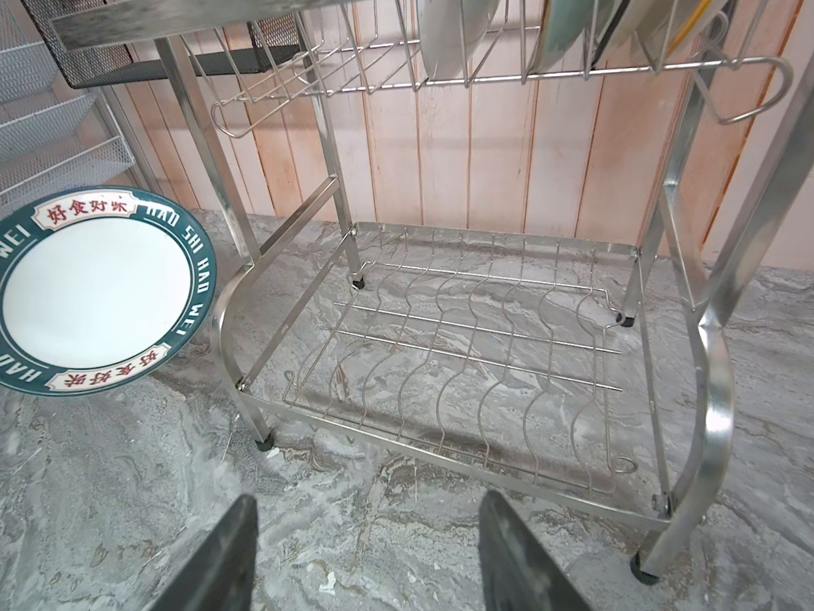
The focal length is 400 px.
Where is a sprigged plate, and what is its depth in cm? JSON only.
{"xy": [97, 261], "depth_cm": 36.4}
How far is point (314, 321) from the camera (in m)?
0.511
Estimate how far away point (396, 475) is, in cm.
34.6
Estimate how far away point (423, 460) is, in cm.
35.2
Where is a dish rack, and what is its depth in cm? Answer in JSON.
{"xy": [479, 357], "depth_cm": 42.4}
